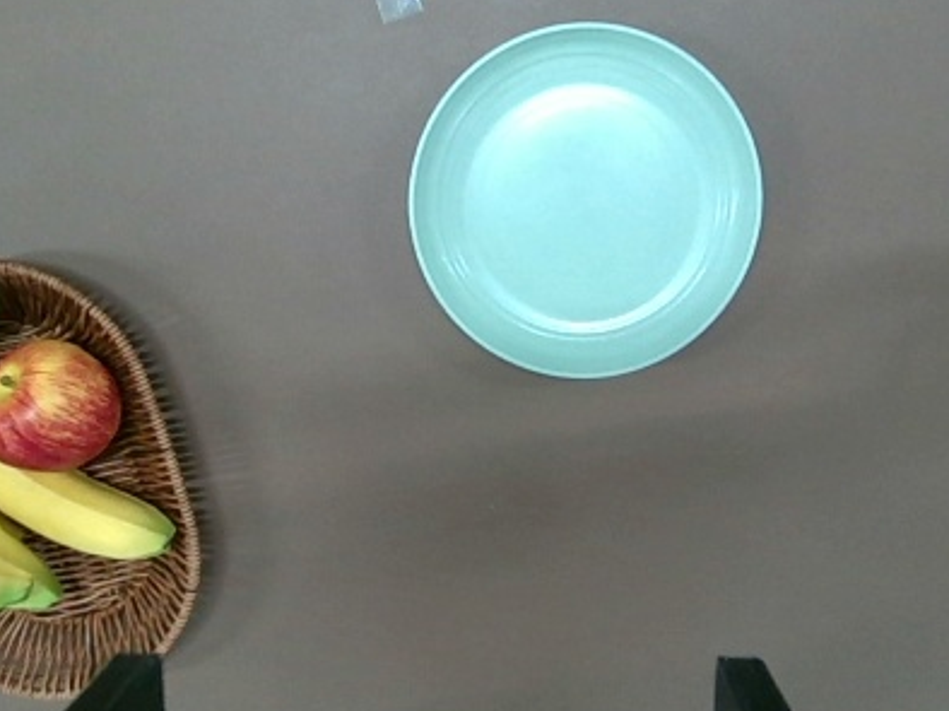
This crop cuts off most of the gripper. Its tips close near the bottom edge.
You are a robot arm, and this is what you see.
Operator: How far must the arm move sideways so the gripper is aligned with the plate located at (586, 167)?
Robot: 5.8 centimetres to the right
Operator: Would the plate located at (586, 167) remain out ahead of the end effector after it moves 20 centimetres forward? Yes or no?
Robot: yes
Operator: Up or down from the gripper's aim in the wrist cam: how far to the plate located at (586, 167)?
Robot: 11.8 centimetres up
